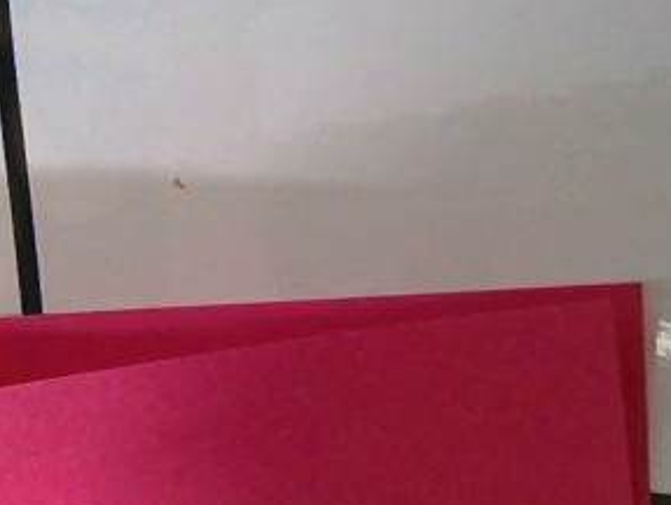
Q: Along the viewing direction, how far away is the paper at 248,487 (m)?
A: 0.085 m.
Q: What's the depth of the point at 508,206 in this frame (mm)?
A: 77 mm.
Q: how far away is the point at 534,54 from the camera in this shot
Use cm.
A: 7.6 cm.
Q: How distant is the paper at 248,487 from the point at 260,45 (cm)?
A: 4.2 cm.
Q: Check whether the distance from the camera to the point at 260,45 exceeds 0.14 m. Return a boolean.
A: False
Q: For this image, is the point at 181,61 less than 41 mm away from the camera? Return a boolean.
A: False
